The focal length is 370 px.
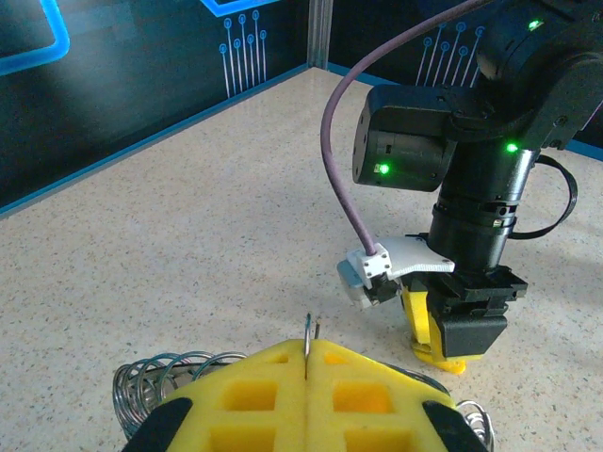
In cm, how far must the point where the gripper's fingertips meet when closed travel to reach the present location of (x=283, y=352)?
1.4

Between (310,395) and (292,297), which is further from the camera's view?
(292,297)

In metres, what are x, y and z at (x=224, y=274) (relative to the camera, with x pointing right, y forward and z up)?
(-0.085, 0.406, -0.054)

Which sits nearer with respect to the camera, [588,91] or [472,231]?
[588,91]

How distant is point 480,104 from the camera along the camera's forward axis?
0.799 ft

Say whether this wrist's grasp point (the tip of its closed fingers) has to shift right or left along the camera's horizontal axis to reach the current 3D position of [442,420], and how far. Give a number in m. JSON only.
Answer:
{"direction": "right", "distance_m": 0.021}

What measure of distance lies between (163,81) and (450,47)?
53.8 cm

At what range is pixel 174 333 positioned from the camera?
13.87 inches

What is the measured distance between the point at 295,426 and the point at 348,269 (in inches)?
9.55

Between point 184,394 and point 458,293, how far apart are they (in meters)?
0.24

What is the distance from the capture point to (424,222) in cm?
47.7

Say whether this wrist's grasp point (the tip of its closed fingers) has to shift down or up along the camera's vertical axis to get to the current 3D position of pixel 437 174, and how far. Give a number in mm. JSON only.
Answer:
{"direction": "up", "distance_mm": 70}

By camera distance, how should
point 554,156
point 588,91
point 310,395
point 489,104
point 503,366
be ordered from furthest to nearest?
point 554,156 → point 503,366 → point 489,104 → point 588,91 → point 310,395

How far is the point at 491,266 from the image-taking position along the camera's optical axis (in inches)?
11.00

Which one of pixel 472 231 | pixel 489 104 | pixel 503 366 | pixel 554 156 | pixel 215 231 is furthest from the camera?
pixel 554 156

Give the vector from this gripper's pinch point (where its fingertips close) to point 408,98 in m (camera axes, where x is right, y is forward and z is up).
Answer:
(0.070, 0.149, 0.119)

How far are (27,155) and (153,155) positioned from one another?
16.0cm

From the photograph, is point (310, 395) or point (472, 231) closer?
point (310, 395)

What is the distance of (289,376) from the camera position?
7.1cm

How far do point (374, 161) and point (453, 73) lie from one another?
1.963ft

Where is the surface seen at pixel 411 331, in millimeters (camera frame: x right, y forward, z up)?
(109, 362, -105)

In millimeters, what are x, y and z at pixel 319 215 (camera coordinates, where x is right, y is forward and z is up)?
(24, 481, 13)

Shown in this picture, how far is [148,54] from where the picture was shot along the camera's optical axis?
22.12 inches

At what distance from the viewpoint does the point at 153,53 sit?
567 millimetres

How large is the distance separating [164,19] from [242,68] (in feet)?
0.64

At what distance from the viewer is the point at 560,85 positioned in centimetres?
20.3

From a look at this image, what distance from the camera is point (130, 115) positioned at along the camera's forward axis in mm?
582
